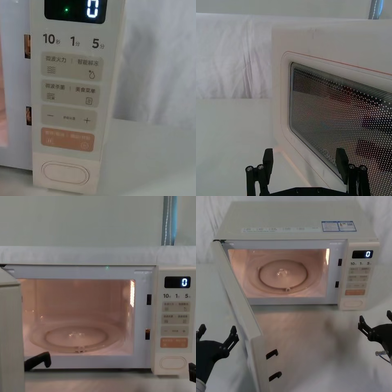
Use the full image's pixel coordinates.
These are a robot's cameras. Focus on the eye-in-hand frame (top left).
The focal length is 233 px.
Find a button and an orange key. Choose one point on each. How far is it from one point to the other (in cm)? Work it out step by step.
Button: pixel (64, 173), depth ≈ 27.8 cm
Orange key: pixel (67, 142), depth ≈ 25.6 cm
Difference across the image ≈ 3.8 cm
Depth difference = 27.8 - 25.6 = 2.2 cm
Total distance = √(difference across the image² + depth difference²) = √(3.8² + 2.2²) = 4.4 cm
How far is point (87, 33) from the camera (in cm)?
20.3
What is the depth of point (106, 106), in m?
0.23
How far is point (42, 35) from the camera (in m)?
0.21
